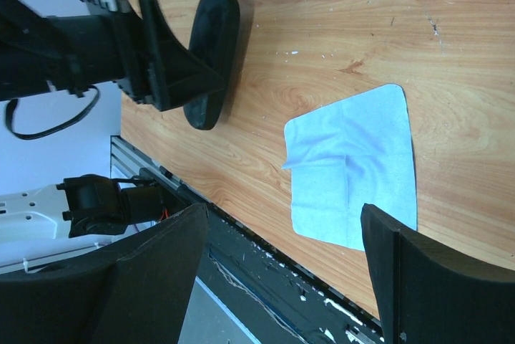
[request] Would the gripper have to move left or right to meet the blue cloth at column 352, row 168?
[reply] right
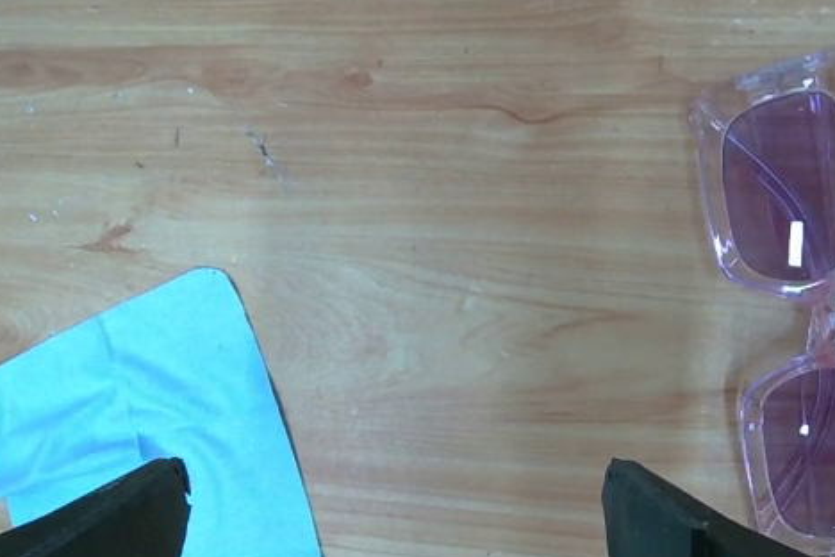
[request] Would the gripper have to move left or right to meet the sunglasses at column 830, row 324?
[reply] right
